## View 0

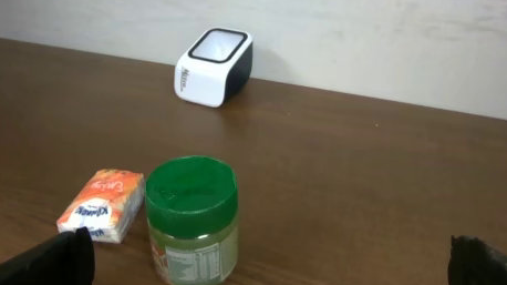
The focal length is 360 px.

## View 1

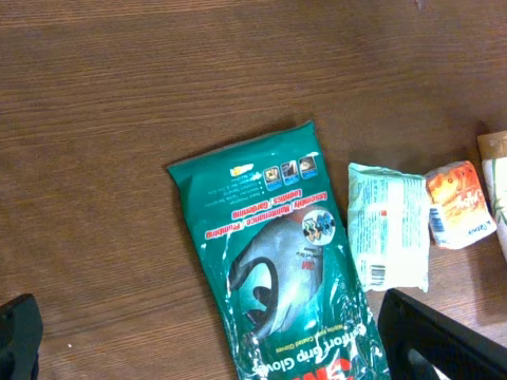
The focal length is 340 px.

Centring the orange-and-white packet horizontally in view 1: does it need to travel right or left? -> left
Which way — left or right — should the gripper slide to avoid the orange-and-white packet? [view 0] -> right
